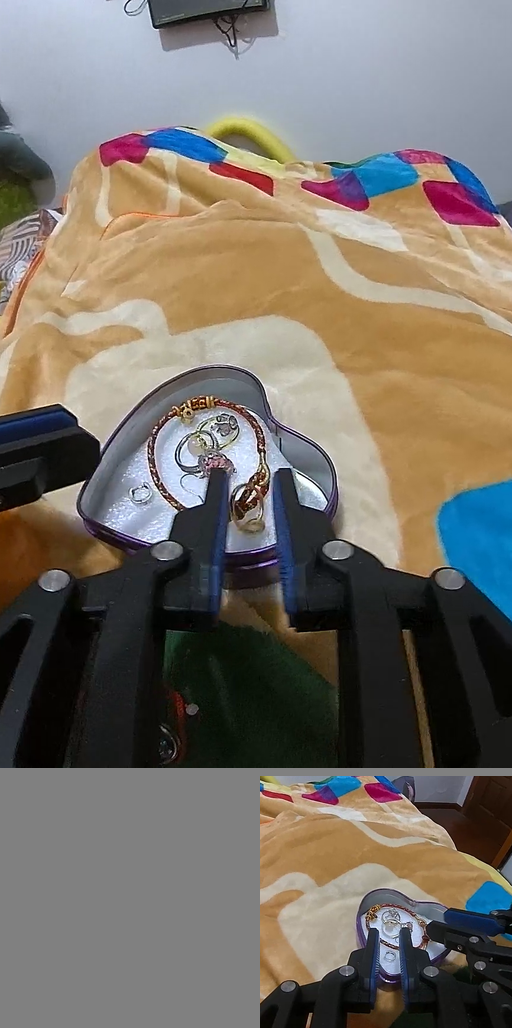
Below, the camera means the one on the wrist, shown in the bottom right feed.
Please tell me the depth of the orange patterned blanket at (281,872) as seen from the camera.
about 0.210 meters
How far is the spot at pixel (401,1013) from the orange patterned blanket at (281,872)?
about 0.203 meters
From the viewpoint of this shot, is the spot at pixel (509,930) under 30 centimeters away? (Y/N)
Y
